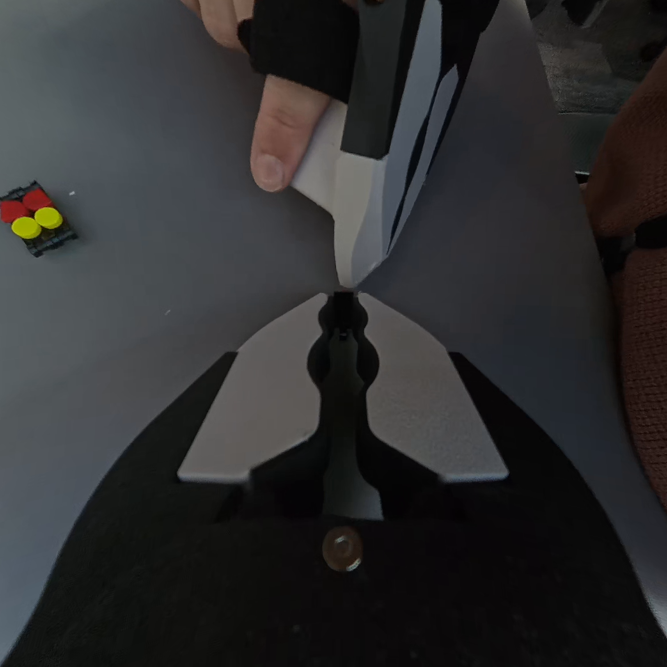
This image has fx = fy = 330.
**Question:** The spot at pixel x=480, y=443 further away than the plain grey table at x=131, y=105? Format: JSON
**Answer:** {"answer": false}

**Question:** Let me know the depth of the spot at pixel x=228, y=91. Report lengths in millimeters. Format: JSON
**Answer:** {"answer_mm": 168}

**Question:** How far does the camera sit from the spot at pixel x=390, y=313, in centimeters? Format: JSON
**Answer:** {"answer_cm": 11.2}

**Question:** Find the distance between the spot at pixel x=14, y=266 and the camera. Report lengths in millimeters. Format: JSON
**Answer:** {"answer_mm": 134}

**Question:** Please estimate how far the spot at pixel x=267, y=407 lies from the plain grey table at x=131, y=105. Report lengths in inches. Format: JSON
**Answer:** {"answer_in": 6.6}

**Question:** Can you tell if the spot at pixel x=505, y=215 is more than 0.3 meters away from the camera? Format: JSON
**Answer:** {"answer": false}

